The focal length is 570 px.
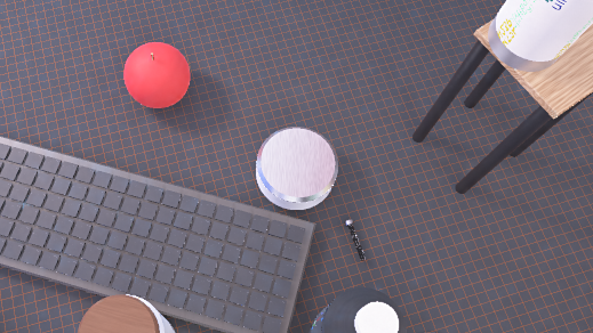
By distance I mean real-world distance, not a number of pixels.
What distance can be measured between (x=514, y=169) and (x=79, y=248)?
47.3 centimetres

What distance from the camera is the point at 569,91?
45.5cm

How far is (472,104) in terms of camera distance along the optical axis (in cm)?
66.9

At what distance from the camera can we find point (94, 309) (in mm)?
426

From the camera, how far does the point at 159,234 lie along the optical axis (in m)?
0.570

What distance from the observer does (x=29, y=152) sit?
59.1cm

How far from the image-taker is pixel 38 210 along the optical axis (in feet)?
1.857

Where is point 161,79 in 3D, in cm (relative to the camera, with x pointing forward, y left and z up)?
(58.6, 14.0, 9.0)

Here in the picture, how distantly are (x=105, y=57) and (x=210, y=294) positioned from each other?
306 millimetres

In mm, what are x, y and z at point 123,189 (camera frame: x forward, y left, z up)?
(583, 180, -24)

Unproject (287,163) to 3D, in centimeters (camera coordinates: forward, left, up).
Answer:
(59.2, 1.1, 0.3)

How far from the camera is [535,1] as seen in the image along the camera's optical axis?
40.2cm

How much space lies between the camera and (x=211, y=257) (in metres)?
0.570

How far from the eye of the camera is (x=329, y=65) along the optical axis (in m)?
0.681
